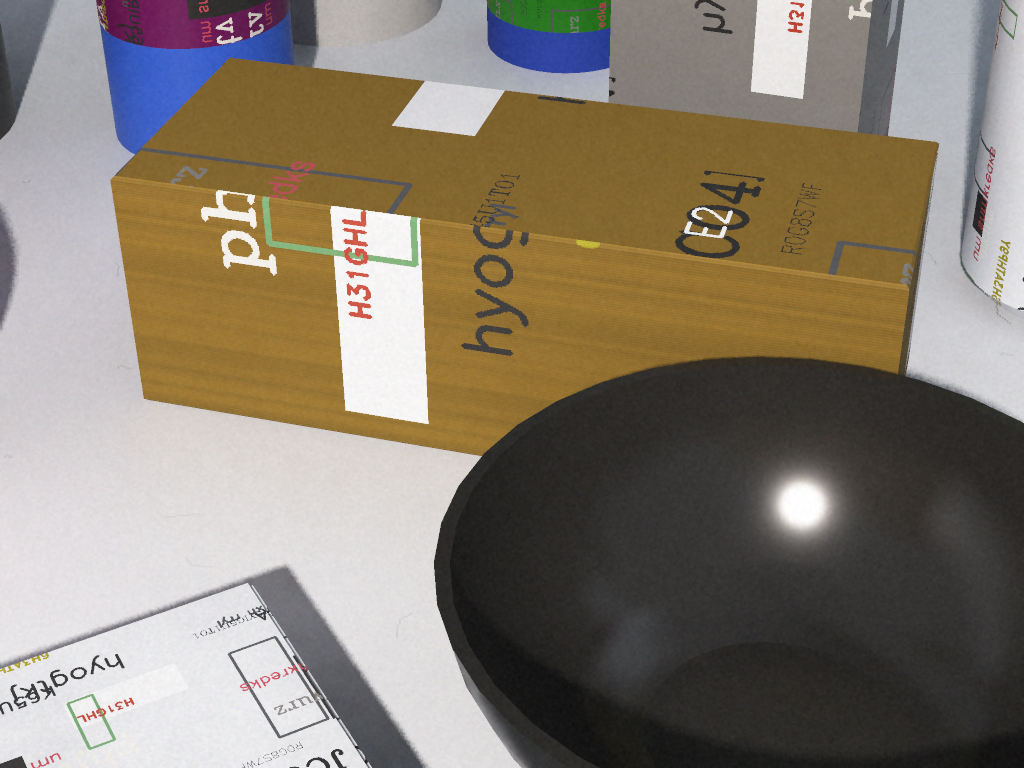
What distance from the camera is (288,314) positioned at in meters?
0.437

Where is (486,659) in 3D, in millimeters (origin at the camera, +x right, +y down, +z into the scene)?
(-5, 52, 343)

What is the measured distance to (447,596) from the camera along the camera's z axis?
0.329 meters

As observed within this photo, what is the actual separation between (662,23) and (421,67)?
0.145 metres

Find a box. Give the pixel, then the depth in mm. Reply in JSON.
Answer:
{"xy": [495, 249], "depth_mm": 409}

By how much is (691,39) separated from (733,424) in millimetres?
153

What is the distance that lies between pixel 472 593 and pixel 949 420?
0.109 metres

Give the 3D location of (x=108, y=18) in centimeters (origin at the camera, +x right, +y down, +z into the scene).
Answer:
(-12.4, -11.2, 55.4)

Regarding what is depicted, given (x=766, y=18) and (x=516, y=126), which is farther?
(x=766, y=18)

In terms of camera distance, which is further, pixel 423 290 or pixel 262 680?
pixel 423 290

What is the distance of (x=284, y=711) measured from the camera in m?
0.337

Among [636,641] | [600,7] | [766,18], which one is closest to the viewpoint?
[636,641]

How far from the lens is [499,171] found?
16.89 inches

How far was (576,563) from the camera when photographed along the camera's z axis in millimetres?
381

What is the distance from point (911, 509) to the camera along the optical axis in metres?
0.387

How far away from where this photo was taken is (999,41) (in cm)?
46.6

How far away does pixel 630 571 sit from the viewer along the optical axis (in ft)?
1.271

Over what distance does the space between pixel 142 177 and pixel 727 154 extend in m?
0.140
